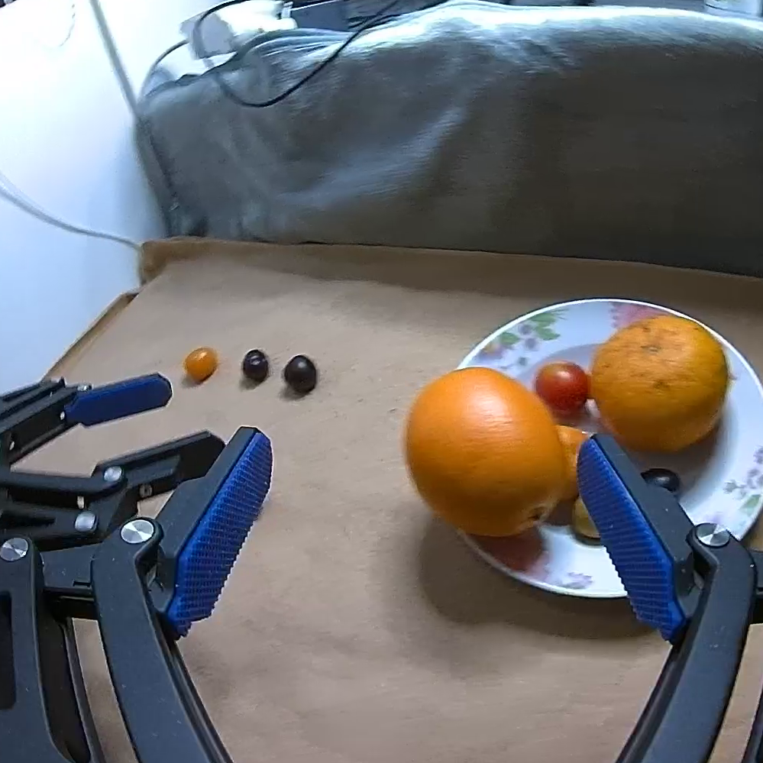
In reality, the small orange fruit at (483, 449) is 6.0 centimeters wide.
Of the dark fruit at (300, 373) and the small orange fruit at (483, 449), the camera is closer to the small orange fruit.
